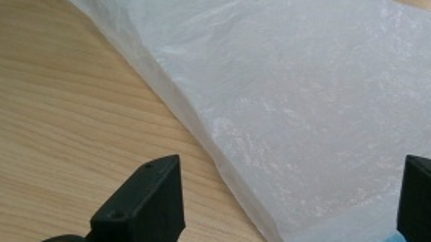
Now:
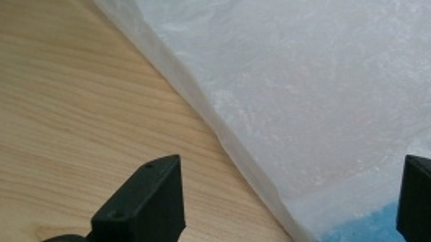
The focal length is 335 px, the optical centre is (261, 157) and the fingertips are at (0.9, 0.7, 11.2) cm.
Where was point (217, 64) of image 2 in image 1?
[215, 89]
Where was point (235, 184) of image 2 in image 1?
[234, 215]
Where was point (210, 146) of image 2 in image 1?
[209, 174]
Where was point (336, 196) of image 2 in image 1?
[337, 229]
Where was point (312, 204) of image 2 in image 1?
[312, 238]
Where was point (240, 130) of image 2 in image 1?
[238, 160]
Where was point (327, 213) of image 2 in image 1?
out of view
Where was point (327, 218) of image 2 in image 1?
out of view
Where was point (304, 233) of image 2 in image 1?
out of view
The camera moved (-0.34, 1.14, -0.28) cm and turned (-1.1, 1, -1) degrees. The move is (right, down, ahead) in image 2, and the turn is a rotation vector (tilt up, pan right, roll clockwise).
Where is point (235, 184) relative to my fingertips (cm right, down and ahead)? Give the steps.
In image 1: (234, 215)
Lens distortion: small
With the camera's turn undone = (234, 215) rotated by (1.1, -1, 1) degrees = (227, 208)
Parallax in y = 208 − 184 = 24 px
Pixels from centre = 208 − 157 = 51 px
Depth = (focal length × move down − pixels from centre × move ahead) ÷ parallax = (335 × 1.14 − 51 × (-0.28)) ÷ 24 = (381.9 − (-14.28)) ÷ 24 = 396.18 ÷ 24 = 16.5 cm
Right of the camera = (x − centre x) × depth ÷ focal length = (235 − 261) × 16.5 ÷ 335 = -1.3 cm
Down from the camera = (y − centre y) × depth ÷ focal length = (184 − 157) × 16.5 ÷ 335 = 1.3 cm
From the fingertips = (right, down, depth) − fingertips = (-1.3, 1.3, 16.5) − (0.9, 0.7, 11.2) = (-2.2, 0.6, 5.3) cm
Between the fingers? no
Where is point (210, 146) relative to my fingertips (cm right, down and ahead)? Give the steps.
In image 1: (209, 174)
Lens distortion: small
With the camera's turn undone = (209, 174) rotated by (1.1, -1, 1) degrees = (203, 167)
Parallax in y = 167 − 146 = 21 px
Pixels from centre = 167 − 157 = 10 px
Depth = (focal length × move down − pixels from centre × move ahead) ÷ parallax = (335 × 1.14 − 10 × (-0.28)) ÷ 21 = (381.9 − (-2.8)) ÷ 21 = 384.7 ÷ 21 = 18.3 cm
Right of the camera = (x − centre x) × depth ÷ focal length = (210 − 261) × 18.3 ÷ 335 = -2.8 cm
Down from the camera = (y − centre y) × depth ÷ focal length = (146 − 157) × 18.3 ÷ 335 = -0.6 cm
From the fingertips = (right, down, depth) − fingertips = (-2.8, -0.6, 18.3) − (0.9, 0.7, 11.2) = (-3.7, -1.3, 7.1) cm
Between the fingers? no
